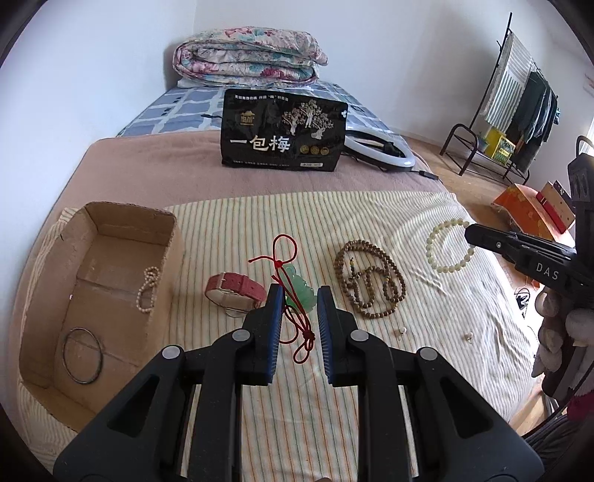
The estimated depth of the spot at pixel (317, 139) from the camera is 41.5 cm.
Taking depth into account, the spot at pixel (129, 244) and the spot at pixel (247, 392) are 24.1 cm apart.
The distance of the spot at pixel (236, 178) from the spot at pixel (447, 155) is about 201.7 cm.
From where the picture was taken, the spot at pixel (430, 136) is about 181.2 cm away.
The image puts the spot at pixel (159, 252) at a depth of 25.7 cm.
